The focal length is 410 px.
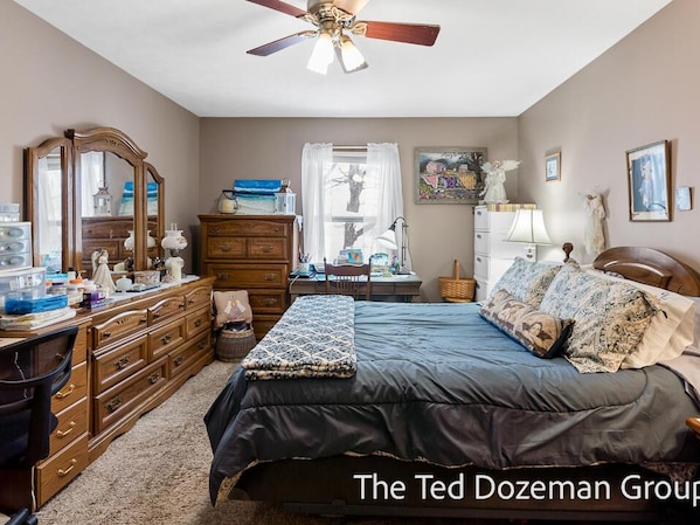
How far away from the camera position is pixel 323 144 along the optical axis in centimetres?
449

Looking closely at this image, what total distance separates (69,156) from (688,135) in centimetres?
356

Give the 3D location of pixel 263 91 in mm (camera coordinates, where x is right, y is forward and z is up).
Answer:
(-776, 3669, 1533)

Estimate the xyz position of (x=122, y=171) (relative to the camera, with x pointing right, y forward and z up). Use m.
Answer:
(-1.76, 3.18, 0.71)

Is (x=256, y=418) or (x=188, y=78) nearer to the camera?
(x=256, y=418)

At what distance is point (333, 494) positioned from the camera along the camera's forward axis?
1.68 metres

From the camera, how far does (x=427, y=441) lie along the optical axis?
1599 mm

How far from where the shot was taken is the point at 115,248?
3092 millimetres

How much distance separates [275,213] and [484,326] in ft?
8.27

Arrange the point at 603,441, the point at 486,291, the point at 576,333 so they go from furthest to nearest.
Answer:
the point at 486,291
the point at 576,333
the point at 603,441

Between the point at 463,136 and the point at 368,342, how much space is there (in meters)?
3.18

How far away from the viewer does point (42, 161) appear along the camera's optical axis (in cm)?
243

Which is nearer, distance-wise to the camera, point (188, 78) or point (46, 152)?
point (46, 152)

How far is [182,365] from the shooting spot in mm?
3365

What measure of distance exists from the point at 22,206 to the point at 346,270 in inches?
92.1

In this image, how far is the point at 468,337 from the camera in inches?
87.4

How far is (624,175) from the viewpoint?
8.53 feet

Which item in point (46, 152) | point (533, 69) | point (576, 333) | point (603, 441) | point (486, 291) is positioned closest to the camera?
point (603, 441)

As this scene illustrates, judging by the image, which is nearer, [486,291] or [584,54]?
[584,54]

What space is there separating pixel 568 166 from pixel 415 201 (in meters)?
1.62

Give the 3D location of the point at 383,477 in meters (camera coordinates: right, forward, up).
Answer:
(0.14, 1.67, -0.88)

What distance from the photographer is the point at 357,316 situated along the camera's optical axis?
2699mm

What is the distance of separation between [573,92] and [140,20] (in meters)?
3.14
